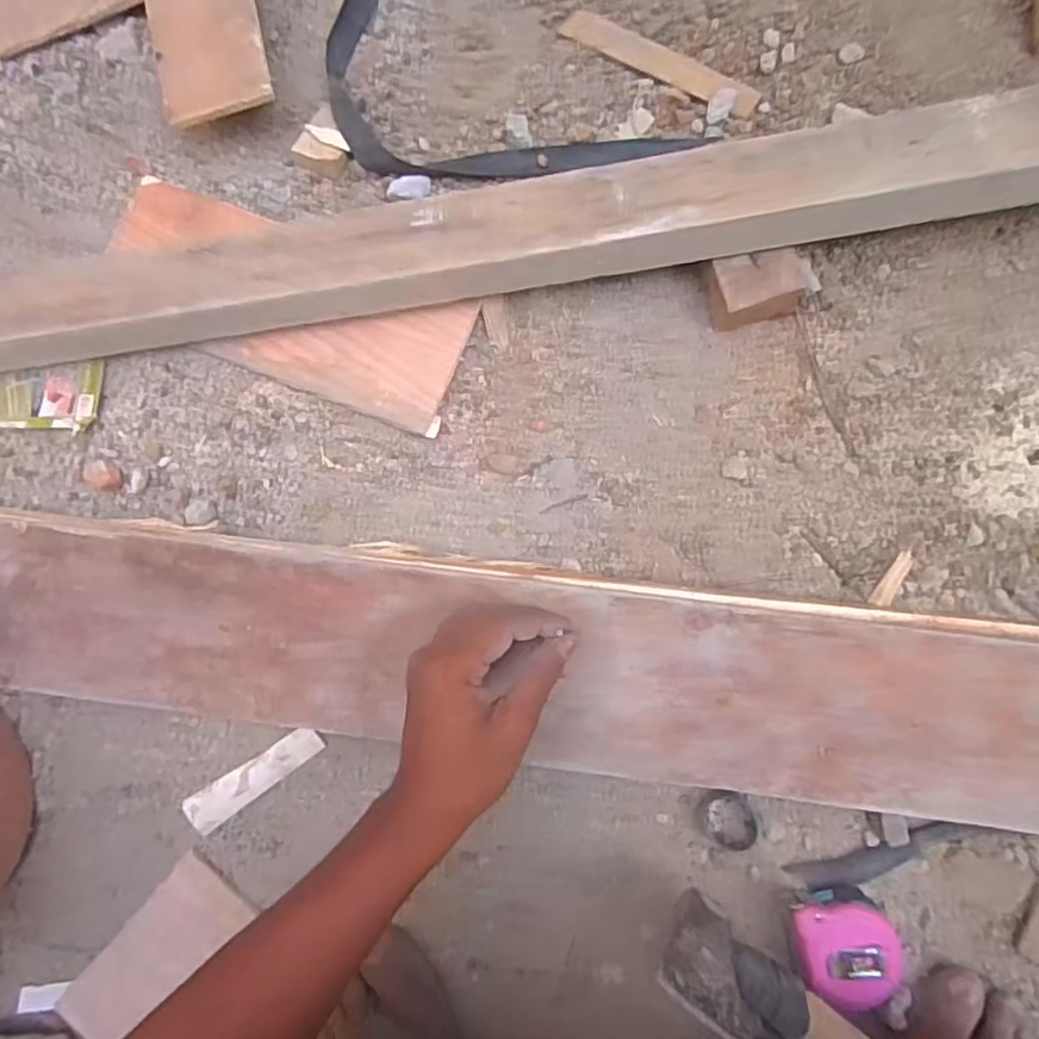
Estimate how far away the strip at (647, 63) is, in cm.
52.0
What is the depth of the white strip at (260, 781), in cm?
49.5
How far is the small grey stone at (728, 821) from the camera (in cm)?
47.4
